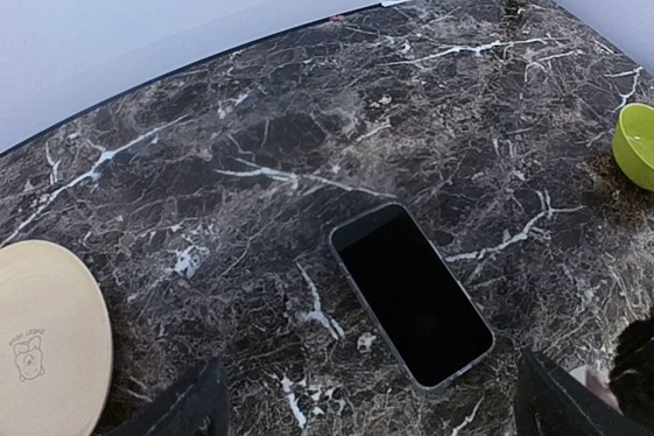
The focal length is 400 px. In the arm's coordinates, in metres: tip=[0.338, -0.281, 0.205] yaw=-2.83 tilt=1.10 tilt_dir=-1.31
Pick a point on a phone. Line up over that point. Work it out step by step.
Phone: at (410, 293)
Where the gripper would land: (346, 419)
Gap right in the picture: about 0.047 m
Gap up in the picture: about 0.094 m
Picture right, in the arm's axes = (cos(yaw), sin(yaw)) = (cos(-2.83), sin(-2.83)) = (-0.952, -0.307)
Picture up, in the arm's axes = (-sin(yaw), cos(yaw)) = (0.307, -0.952)
Move = gap right * picture right + gap up * picture up = 0.047 * (-0.952, -0.307) + 0.094 * (0.307, -0.952) = (-0.016, -0.104) m
Target = tip + move = (0.338, -0.281) + (-0.016, -0.104) = (0.322, -0.385) m
Length of the move = sqrt((-0.016)^2 + (-0.104)^2) = 0.105 m
Lined up already (within 0.02 m)? 0.105 >= 0.02, so no
